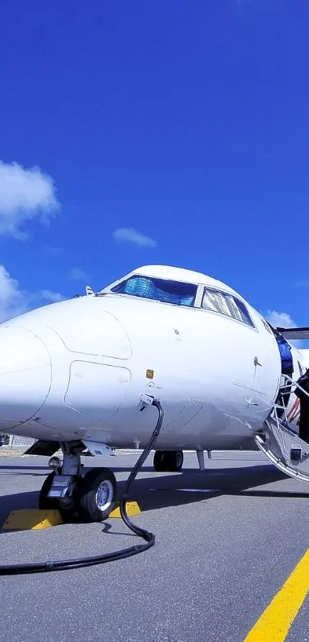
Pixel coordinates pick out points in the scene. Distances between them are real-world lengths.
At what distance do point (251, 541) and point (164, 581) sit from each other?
1866 millimetres

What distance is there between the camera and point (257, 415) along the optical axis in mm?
9012

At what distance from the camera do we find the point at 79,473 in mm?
6537

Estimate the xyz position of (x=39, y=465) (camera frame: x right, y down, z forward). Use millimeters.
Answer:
(-4048, 5089, 19995)

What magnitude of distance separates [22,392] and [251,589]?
249 cm

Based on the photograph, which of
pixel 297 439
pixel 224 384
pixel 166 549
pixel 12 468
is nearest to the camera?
pixel 166 549

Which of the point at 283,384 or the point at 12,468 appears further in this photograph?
the point at 12,468

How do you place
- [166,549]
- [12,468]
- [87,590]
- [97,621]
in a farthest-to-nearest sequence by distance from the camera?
1. [12,468]
2. [166,549]
3. [87,590]
4. [97,621]

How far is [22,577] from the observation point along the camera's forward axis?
4225 millimetres

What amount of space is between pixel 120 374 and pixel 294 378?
19.6 ft

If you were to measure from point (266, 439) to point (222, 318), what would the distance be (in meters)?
2.81

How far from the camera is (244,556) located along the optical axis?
16.3 feet

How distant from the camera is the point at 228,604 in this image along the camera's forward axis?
11.6 ft

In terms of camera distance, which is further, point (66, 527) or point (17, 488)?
point (17, 488)

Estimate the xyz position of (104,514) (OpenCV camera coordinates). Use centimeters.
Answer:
(-57, 221, 648)

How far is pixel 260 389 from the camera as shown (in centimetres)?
874

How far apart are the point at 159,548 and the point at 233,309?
168 inches

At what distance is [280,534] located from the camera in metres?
6.09

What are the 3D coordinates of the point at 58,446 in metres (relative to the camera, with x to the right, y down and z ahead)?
(-1.20, 1.58, 7.08)

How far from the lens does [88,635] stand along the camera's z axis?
9.75 ft

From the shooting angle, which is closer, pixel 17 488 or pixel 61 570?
pixel 61 570

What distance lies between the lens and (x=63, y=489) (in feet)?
20.0

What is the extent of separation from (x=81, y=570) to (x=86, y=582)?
0.36 metres
